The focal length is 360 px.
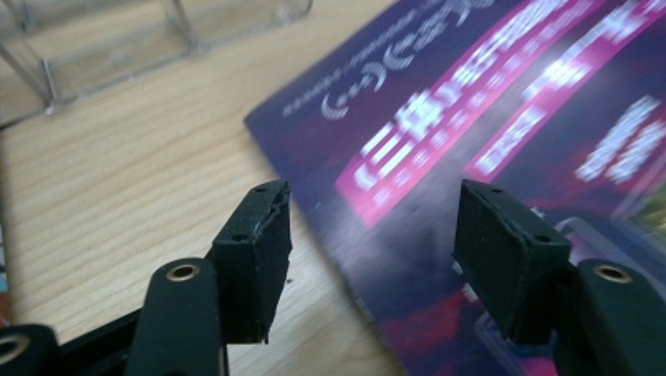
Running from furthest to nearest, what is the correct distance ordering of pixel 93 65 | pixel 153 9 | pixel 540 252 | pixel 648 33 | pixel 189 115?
pixel 153 9, pixel 93 65, pixel 189 115, pixel 648 33, pixel 540 252

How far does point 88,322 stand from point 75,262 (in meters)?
0.03

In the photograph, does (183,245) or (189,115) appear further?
(189,115)

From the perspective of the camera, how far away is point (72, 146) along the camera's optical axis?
0.18 meters

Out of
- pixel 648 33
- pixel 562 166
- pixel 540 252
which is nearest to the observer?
pixel 540 252

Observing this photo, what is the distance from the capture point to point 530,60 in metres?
0.13

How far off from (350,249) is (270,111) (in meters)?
0.08

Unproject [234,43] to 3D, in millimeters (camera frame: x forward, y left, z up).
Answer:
(220, 60, 88)

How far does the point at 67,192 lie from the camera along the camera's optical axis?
0.16m

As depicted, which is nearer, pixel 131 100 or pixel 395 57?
pixel 395 57

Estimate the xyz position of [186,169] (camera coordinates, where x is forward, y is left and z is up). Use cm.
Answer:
(16.2, 6.6, 0.8)

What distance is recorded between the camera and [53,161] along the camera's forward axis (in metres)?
0.17

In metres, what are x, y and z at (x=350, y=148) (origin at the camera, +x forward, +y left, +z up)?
(0.125, -0.006, 0.014)

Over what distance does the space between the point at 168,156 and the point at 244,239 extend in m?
0.12

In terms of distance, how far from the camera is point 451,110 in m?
0.11

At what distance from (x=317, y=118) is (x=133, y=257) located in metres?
0.09

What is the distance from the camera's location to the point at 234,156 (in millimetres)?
165

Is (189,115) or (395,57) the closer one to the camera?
(395,57)

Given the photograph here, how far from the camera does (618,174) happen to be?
0.282 feet

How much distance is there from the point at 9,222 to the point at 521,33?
0.716 feet

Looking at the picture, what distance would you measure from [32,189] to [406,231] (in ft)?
0.54

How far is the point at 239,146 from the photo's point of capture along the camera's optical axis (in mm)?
168

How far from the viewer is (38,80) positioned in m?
0.21
